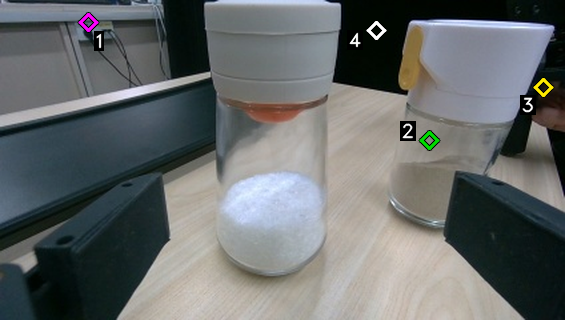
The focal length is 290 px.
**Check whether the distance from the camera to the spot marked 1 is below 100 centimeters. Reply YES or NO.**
NO.

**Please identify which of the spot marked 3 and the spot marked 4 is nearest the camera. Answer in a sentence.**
Checking the spot marked 3 against the spot marked 4, the one with less depth is the spot marked 3.

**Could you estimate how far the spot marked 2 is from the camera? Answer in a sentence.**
Measured from the camera, the spot marked 2 is 16.2 centimeters away.

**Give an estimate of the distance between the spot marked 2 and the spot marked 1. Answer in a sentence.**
The actual distance between the spot marked 2 and the spot marked 1 is close to 164.3 centimeters.

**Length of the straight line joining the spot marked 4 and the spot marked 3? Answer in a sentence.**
The direct distance between the spot marked 4 and the spot marked 3 works out to 77.5 centimeters.

